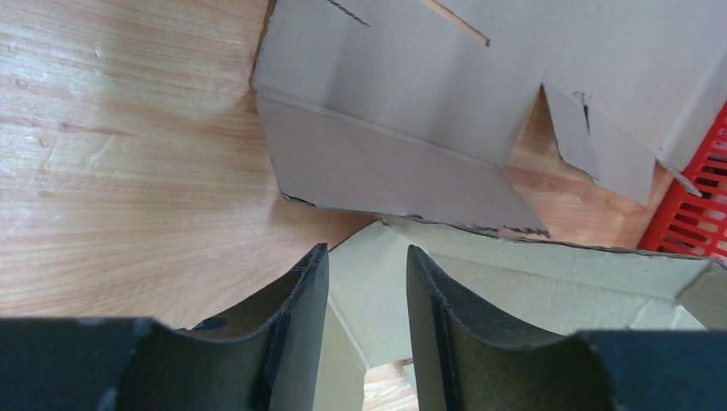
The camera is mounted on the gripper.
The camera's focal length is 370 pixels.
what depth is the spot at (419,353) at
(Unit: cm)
11 centimeters.

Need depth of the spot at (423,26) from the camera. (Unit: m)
0.18 meters.

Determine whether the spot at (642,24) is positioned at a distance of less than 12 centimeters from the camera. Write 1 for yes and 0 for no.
0

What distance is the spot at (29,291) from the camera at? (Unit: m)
0.13 meters.

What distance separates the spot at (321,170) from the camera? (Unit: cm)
13 centimeters.

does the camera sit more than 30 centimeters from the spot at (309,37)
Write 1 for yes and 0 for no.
0

